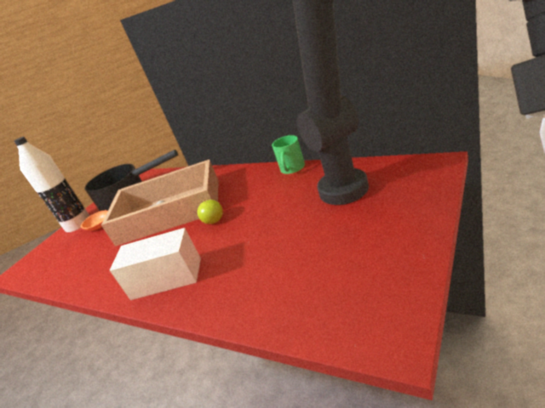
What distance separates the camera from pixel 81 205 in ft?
4.117

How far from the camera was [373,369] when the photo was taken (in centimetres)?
55.4

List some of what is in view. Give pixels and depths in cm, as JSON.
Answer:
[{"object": "box", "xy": [157, 264], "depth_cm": 80.8}, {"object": "pot", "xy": [116, 175], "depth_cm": 136.5}, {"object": "mug", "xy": [289, 154], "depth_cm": 109.2}, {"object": "bottle", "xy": [51, 185], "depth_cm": 116.9}]

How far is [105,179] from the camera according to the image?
53.23 inches

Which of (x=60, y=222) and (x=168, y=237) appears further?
(x=60, y=222)

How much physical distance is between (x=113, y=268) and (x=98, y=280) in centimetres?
18.9

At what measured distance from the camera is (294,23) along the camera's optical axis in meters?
1.224

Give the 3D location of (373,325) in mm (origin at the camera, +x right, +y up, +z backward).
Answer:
(158, -190, -615)

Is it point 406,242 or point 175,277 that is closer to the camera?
point 406,242

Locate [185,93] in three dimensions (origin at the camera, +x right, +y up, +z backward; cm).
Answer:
(-35.2, 44.8, -157.9)

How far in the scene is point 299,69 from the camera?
130.8 centimetres

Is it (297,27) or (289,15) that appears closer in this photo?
(297,27)

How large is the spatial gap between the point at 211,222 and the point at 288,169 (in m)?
0.262

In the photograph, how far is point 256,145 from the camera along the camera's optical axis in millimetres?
1583

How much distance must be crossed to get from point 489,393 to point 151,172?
1441 millimetres

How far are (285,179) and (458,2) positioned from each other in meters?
0.641

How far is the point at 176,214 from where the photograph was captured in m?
1.051

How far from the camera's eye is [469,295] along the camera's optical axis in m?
1.572
